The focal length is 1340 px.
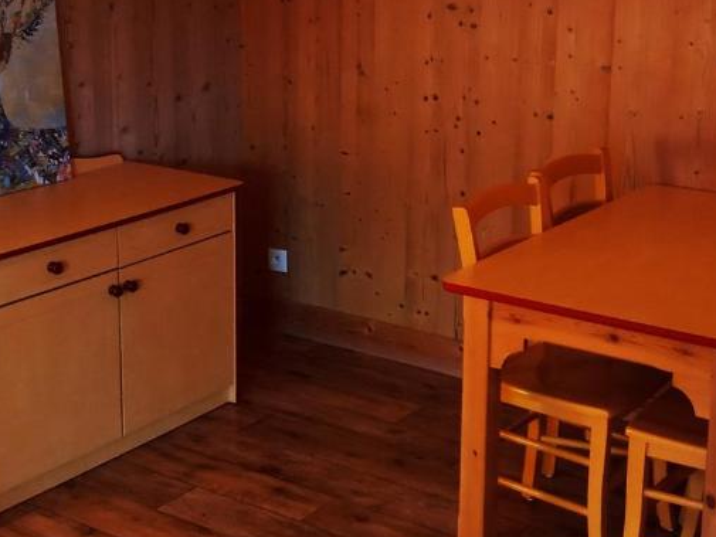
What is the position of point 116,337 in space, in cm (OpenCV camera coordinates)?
(-66, 19, 372)

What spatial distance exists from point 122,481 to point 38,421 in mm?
318

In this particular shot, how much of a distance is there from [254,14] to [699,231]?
6.27 feet

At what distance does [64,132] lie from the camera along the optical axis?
3.97 metres

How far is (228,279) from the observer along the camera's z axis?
4098 millimetres

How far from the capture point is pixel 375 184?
446cm

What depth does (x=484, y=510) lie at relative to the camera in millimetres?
3110

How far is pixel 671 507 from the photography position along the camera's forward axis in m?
3.44

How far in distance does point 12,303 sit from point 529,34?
5.59 feet

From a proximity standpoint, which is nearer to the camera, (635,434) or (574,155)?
(635,434)

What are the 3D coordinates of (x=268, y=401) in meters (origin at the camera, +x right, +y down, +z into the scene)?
(-0.28, 0.41, 4.24)

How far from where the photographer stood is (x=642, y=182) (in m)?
3.88

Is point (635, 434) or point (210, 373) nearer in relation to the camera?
point (635, 434)

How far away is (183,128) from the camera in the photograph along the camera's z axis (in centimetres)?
448

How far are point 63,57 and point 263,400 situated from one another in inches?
48.2

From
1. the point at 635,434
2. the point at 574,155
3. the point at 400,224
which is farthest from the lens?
the point at 400,224

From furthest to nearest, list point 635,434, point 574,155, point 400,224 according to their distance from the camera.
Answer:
point 400,224 > point 574,155 > point 635,434

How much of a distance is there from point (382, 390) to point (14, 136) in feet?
4.59

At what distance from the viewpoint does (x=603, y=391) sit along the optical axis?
10.3 feet

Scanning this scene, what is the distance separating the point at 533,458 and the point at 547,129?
3.51 feet

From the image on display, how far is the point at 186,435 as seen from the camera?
13.1 feet

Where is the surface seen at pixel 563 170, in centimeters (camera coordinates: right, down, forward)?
(56, -26, 360)

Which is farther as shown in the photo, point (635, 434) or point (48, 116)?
point (48, 116)
